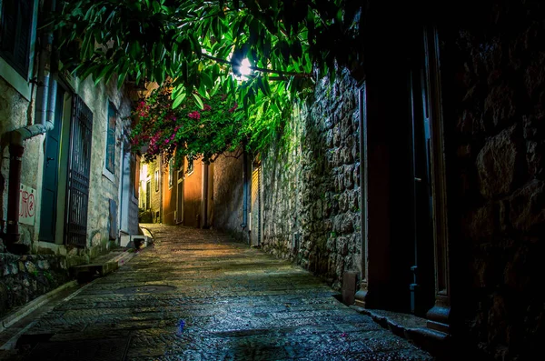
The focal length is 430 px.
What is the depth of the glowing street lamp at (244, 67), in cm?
482.6
